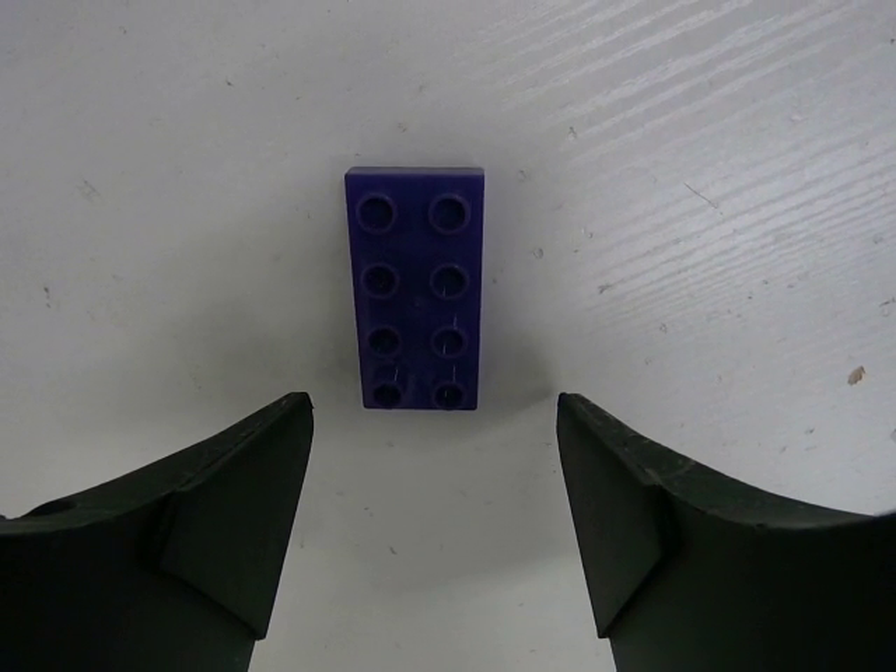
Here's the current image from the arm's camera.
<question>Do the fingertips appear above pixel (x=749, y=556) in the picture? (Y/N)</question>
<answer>Y</answer>
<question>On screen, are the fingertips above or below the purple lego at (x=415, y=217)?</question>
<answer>below</answer>
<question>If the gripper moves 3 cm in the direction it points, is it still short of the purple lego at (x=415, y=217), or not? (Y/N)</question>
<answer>N</answer>
